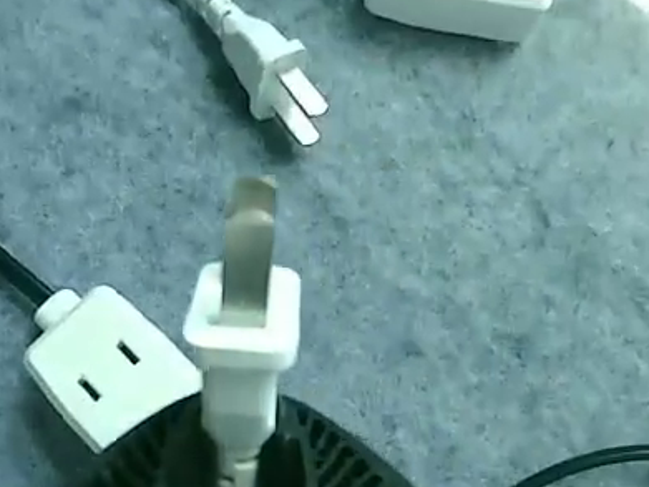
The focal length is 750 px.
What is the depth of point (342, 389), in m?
0.19
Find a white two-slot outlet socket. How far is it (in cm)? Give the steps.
Pixel: (112, 364)
Endpoints: (53, 407), (148, 320)
Size in the image = sqrt((148 - 53)**2 + (407 - 320)**2) = 129 px
True size ~ 2.9 cm
Distance from the camera = focal length * true size / size in the image = 750 * 2.9 / 129 = 16.9 cm
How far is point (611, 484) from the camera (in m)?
0.19
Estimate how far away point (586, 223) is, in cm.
20.9
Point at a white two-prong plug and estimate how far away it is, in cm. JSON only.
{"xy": [244, 318], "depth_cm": 9.7}
